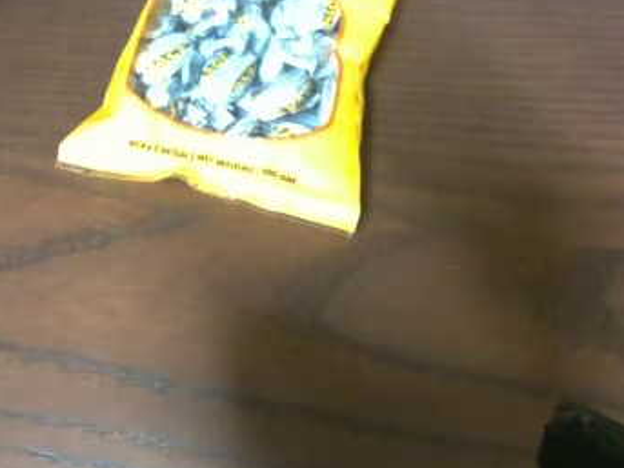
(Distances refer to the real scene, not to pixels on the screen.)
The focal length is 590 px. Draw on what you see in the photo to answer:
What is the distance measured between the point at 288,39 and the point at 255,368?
0.121 metres

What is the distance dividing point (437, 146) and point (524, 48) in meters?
0.062

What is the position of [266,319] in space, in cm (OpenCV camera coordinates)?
(-1.6, 3.0, 20.8)

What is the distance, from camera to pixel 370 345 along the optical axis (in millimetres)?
206

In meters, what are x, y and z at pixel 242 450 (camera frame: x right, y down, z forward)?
(-0.023, 0.071, 0.191)

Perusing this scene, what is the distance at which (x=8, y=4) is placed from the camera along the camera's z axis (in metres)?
0.257

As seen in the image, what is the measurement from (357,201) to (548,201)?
75 mm

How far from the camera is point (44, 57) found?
0.808 feet

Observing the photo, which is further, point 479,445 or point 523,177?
point 523,177

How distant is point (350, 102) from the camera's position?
21.8cm

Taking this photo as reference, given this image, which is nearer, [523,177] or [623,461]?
[623,461]

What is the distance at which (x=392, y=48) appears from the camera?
254 mm

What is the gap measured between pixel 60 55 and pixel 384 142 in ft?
0.473

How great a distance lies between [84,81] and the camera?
24.2 centimetres

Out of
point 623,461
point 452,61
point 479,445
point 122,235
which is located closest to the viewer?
point 623,461

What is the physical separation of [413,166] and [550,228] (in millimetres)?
54

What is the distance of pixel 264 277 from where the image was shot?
0.213m

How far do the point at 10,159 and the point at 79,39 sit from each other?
2.50 inches

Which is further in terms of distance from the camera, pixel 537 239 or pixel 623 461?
pixel 537 239

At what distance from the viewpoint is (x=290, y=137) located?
207 millimetres

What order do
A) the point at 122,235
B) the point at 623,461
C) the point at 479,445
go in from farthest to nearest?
the point at 122,235, the point at 479,445, the point at 623,461

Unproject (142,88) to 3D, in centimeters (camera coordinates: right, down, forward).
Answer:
(-6.2, -5.3, 21.1)

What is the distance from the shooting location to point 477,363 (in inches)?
8.09
